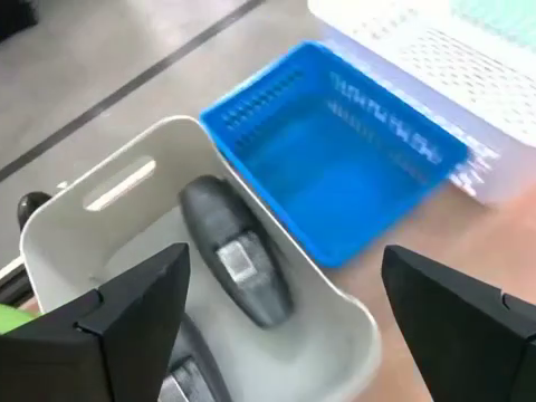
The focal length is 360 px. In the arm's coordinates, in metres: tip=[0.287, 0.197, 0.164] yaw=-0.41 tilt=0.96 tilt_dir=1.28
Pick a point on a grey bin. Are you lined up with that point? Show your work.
Grey bin: at (107, 195)
Where the gripper would land if lowered straight down: (310, 363)
Error right in the image: about -0.138 m
Error up in the image: about 0.110 m
Image right, in the arm's axes = (cos(yaw), sin(yaw)) = (cos(-0.41), sin(-0.41)) = (0.917, -0.399)
Image up, in the arm's axes = (-sin(yaw), cos(yaw)) = (0.399, 0.917)
Move = error right * image right + error up * image up = -0.138 * (0.917, -0.399) + 0.110 * (0.399, 0.917) = (-0.083, 0.156) m
Goal = tip + move = (0.287, 0.197) + (-0.083, 0.156) = (0.204, 0.353) m
Length of the move = sqrt((-0.083)^2 + 0.156^2) = 0.177 m
Lined up (within 0.02 m)? 0.177 >= 0.02, so no
